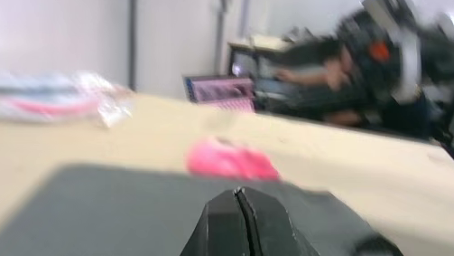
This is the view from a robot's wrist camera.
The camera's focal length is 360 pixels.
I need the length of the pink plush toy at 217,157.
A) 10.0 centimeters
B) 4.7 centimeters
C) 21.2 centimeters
A
